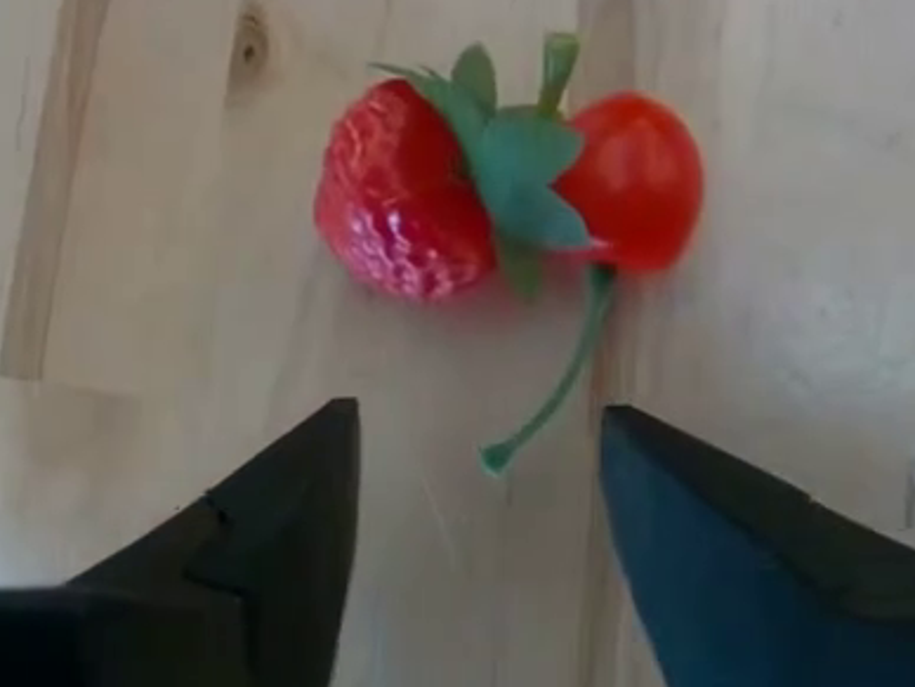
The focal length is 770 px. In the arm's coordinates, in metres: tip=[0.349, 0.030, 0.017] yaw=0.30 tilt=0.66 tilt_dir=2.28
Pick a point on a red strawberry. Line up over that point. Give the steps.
Red strawberry: at (402, 223)
Spot straight below the gripper: (496, 438)
Gap right in the image ≈ -0.006 m
Gap up in the image ≈ 0.027 m
Image right, in the arm's axes = (cos(yaw), sin(yaw)) = (cos(0.30), sin(0.30)) = (0.955, 0.296)
Image up, in the arm's axes = (-sin(yaw), cos(yaw)) = (-0.296, 0.955)
Move = gap right × image right + gap up × image up = -0.006 × (0.955, 0.296) + 0.027 × (-0.296, 0.955) = (-0.014, 0.024) m
New position = tip + move = (0.349, 0.030) + (-0.014, 0.024) = (0.335, 0.054) m
Length of the move = √((-0.014)² + 0.024²) = 0.028 m
Lined up already (within 0.02 m)? 0.028 ≥ 0.02, so no
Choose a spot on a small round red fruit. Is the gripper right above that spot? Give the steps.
Small round red fruit: at (628, 180)
Spot straight below the gripper: (496, 438)
Gap right in the image ≈ 0.023 m
Gap up in the image ≈ 0.031 m
Image right, in the arm's axes = (cos(yaw), sin(yaw)) = (cos(0.30), sin(0.30)) = (0.955, 0.296)
Image up, in the arm's axes = (-sin(yaw), cos(yaw)) = (-0.296, 0.955)
Move = gap right × image right + gap up × image up = 0.023 × (0.955, 0.296) + 0.031 × (-0.296, 0.955) = (0.013, 0.036) m
New position = tip + move = (0.349, 0.030) + (0.013, 0.036) = (0.362, 0.066) m
Length of the move = √(0.013² + 0.036²) = 0.038 m
Lined up (within 0.02 m)? 0.038 ≥ 0.02, so no
